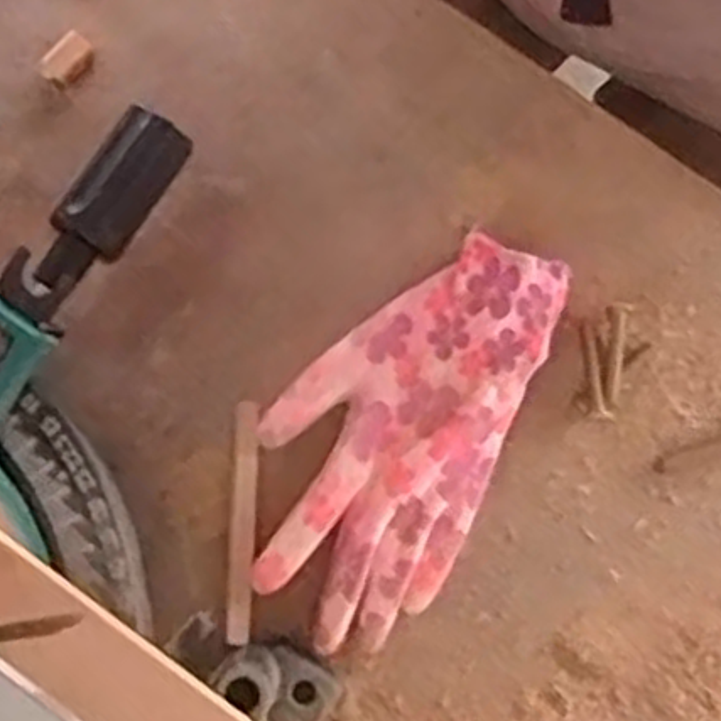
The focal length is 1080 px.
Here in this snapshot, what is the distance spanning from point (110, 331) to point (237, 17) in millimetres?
190

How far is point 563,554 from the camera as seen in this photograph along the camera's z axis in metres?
0.56

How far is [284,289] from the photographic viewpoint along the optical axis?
0.57 metres

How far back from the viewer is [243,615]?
53.5 centimetres

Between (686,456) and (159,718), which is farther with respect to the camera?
(686,456)

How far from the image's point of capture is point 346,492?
527 millimetres

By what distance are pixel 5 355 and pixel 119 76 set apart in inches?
7.11

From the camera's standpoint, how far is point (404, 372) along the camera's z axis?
21.21 inches

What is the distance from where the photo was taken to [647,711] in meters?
0.55

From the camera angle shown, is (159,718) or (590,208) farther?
(590,208)

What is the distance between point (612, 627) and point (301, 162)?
285 millimetres

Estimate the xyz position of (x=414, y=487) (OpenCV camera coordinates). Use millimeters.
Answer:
(26, 61, 530)

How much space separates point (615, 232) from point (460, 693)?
24.7 centimetres

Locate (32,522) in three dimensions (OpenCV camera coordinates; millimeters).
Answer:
(-148, 73, 489)

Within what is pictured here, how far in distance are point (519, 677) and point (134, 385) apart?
24.1 centimetres

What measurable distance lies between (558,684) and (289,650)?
13.3cm

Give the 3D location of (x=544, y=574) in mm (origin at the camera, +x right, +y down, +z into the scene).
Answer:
(92, 106, 554)

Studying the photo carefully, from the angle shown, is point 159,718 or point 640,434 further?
point 640,434

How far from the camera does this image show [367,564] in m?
0.52

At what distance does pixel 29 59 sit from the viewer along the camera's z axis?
570 mm

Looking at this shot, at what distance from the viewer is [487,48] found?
1.909 feet
